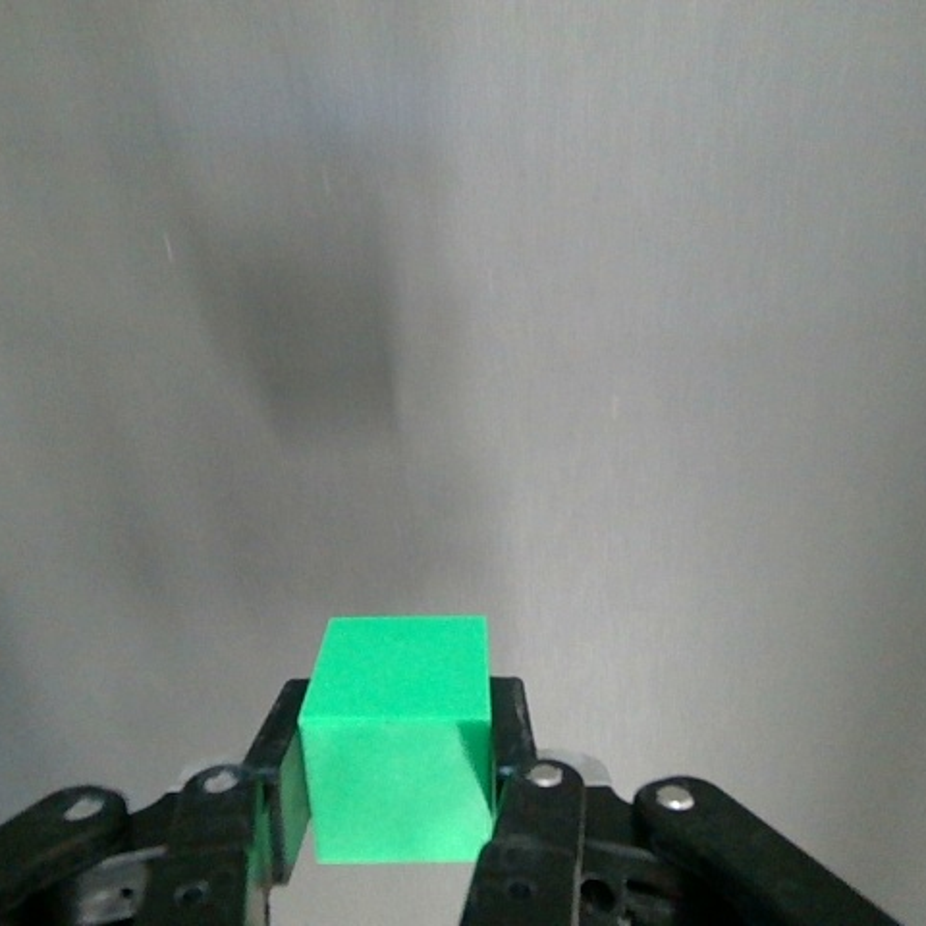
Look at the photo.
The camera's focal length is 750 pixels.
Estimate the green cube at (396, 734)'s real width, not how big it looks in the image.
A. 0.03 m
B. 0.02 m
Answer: A. 0.03 m
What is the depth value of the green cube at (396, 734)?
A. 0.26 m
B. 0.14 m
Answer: B. 0.14 m
